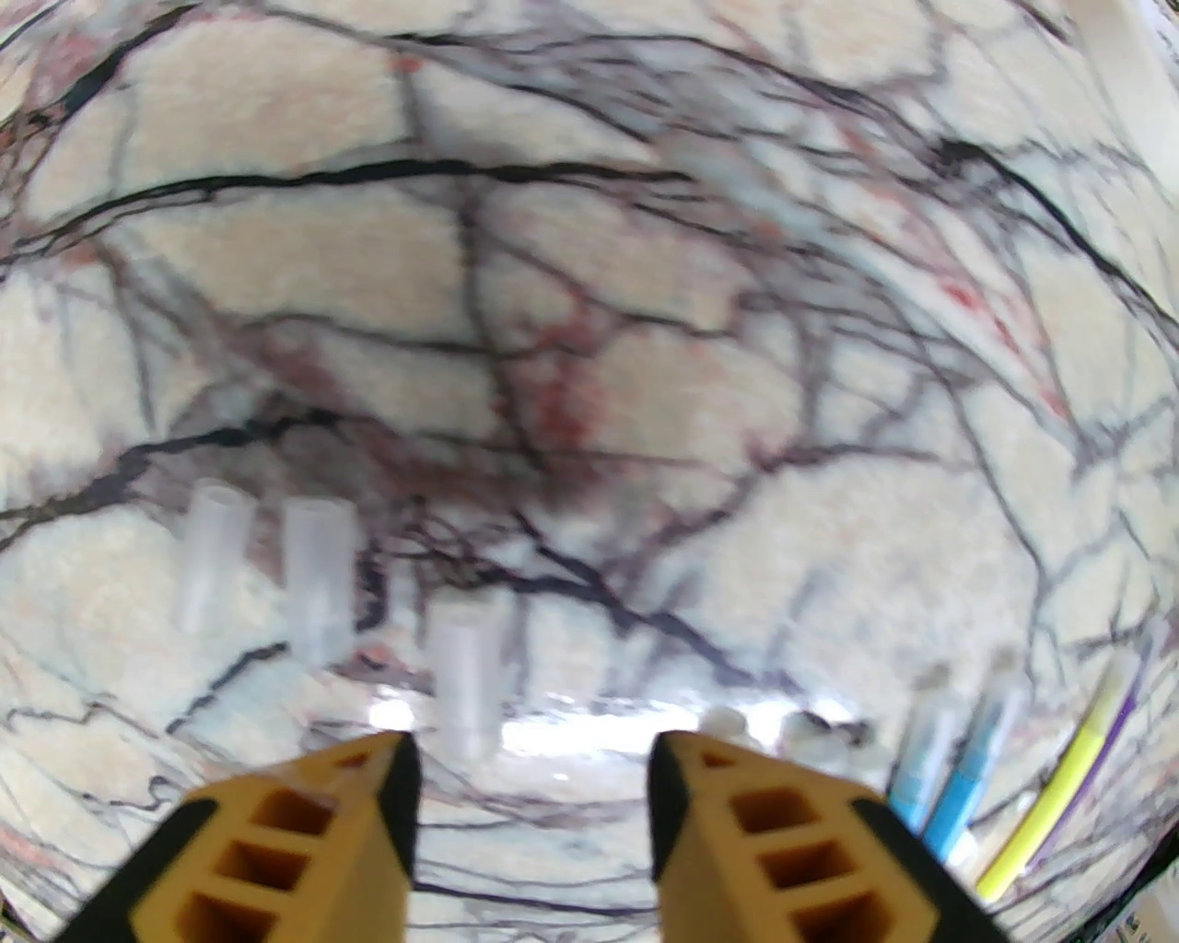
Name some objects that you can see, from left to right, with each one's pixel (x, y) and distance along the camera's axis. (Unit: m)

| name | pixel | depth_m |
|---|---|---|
| white object | [218, 520] | 0.121 |
| white object | [320, 536] | 0.119 |
| white object | [465, 635] | 0.136 |
| translucent plastic tube | [928, 740] | 0.136 |
| blue tube | [962, 796] | 0.138 |
| translucent plastic tube | [1004, 699] | 0.142 |

